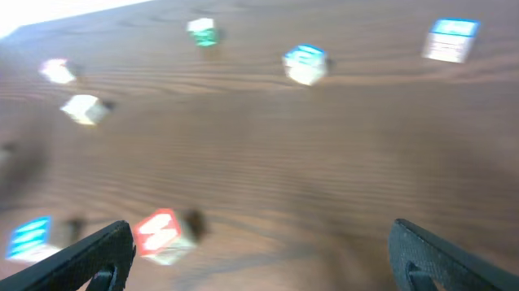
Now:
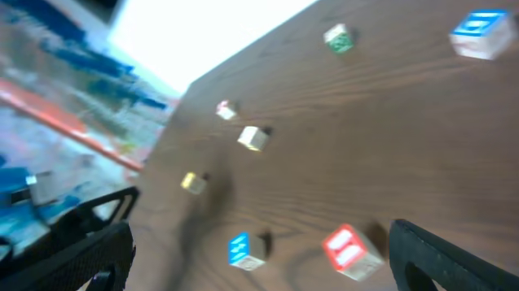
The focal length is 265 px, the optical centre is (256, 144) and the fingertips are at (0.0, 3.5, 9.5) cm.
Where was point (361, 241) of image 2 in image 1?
[179, 225]
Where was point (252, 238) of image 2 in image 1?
[56, 225]
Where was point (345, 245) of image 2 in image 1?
[160, 229]
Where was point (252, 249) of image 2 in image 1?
[53, 237]
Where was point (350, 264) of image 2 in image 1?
[160, 249]
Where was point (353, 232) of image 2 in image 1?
[172, 217]
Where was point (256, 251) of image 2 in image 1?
[57, 240]
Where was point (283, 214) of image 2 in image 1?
[102, 198]
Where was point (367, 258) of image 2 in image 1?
[179, 241]
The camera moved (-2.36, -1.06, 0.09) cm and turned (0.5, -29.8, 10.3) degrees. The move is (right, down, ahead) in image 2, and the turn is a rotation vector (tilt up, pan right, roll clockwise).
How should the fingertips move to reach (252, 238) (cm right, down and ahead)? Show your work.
Match in image 1: (56, 225)
Lens distortion: small, but there's too little parallax to triangulate reliably
Depth: about 31.5 cm
Right of the camera = (x - centre x) * depth / focal length = (252 - 256) * 31.5 / 265 = -0.5 cm
Down from the camera = (y - centre y) * depth / focal length = (238 - 144) * 31.5 / 265 = 11.2 cm
Offset = (right, down, depth) - fingertips = (-0.5, 11.2, 31.5) - (0.0, 3.5, 9.5) = (-0.5, 7.7, 22.0) cm
Between the fingers? no
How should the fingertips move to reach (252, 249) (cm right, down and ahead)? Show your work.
Match in image 1: (53, 237)
Lens distortion: small, but there's too little parallax to triangulate reliably
Depth: about 30.4 cm
Right of the camera = (x - centre x) * depth / focal length = (252 - 256) * 30.4 / 265 = -0.5 cm
Down from the camera = (y - centre y) * depth / focal length = (249 - 144) * 30.4 / 265 = 12.0 cm
Offset = (right, down, depth) - fingertips = (-0.5, 12.0, 30.4) - (0.0, 3.5, 9.5) = (-0.5, 8.5, 20.9) cm
Between the fingers? no
